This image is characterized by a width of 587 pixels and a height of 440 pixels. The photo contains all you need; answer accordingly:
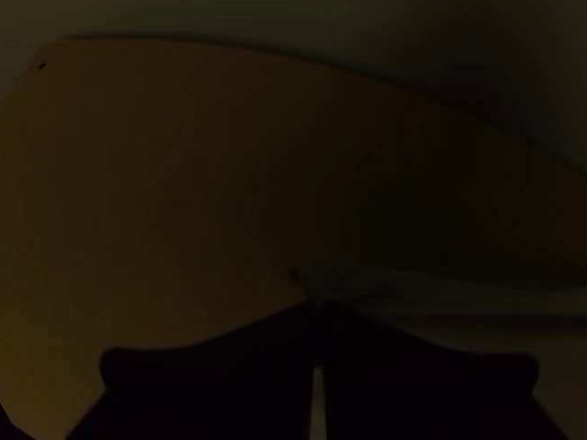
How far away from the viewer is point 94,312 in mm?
134

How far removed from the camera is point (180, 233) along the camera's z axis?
5.92 inches

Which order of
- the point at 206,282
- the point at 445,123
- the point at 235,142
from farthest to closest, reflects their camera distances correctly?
1. the point at 445,123
2. the point at 235,142
3. the point at 206,282

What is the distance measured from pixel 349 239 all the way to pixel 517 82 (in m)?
0.18

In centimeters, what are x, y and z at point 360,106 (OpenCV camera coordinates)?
(4.1, -7.1, 18.4)

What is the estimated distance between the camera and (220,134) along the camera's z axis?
0.17 m

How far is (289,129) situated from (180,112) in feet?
0.21

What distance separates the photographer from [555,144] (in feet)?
0.70

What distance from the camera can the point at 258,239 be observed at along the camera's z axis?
154mm

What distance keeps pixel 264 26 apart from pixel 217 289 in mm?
176

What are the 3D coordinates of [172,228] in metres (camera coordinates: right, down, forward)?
(-0.061, 0.004, 0.151)

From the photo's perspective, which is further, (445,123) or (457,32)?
(445,123)

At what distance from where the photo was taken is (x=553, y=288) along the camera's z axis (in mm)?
155

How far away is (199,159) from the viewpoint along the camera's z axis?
162 mm

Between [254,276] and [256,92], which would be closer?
[254,276]

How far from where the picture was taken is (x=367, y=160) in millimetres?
173

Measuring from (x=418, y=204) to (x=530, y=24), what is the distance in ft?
0.47

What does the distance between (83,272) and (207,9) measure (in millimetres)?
185

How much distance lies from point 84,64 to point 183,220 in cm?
15.5

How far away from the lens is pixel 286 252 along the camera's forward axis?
0.15 m

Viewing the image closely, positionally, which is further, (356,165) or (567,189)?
(567,189)

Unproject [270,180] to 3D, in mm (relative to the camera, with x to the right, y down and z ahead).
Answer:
(-12, -20, 163)

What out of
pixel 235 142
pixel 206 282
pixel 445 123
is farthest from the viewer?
pixel 445 123
